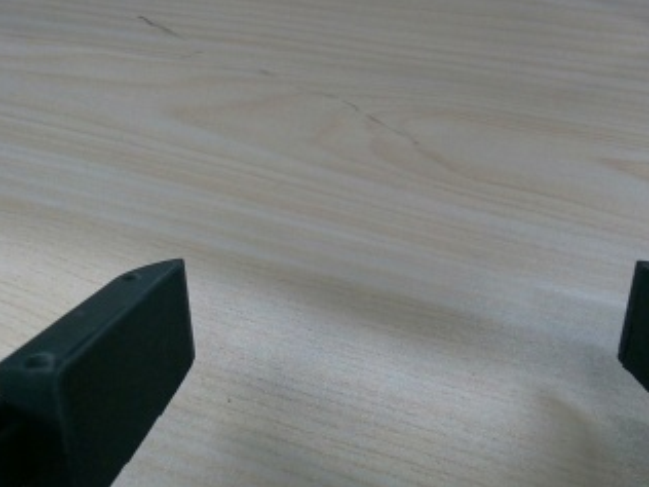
**Question:** How far is it from the point at (469, 409) over to the point at (555, 75)? (Unit: inches)
**Answer:** Roughly 8.0 inches

**Question:** Depth estimate for the point at (469, 409), please. (Unit: inches)
**Answer:** Roughly 5.8 inches

**Question:** is the point at (563, 395) nearer to camera compared to the point at (282, 171)
**Answer:** Yes

**Question:** What's the z-distance of the point at (555, 75) from the camera? (Unit: inches)
**Answer:** Roughly 9.8 inches

**Question:** Please tell me the depth of the point at (331, 451) as seen from the camera. (Unit: inches)
**Answer:** Roughly 5.7 inches

